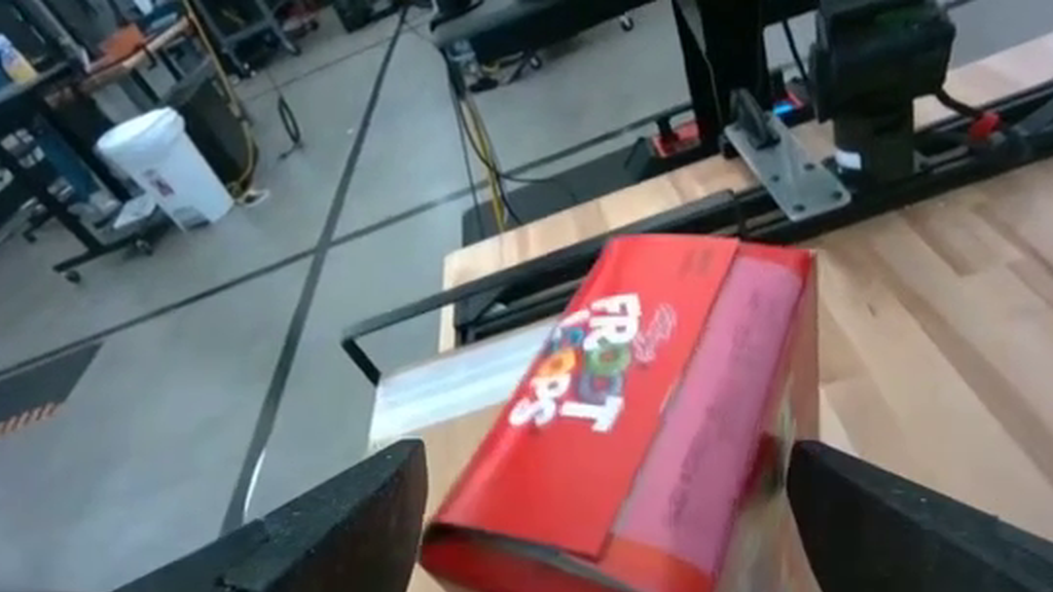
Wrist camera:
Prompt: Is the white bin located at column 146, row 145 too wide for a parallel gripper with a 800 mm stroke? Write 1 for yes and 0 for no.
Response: 0

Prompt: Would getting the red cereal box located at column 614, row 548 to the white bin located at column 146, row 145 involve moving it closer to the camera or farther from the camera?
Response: farther

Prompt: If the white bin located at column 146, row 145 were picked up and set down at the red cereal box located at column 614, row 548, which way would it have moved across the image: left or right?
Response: right

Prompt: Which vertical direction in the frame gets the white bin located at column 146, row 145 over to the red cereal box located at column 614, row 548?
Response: down

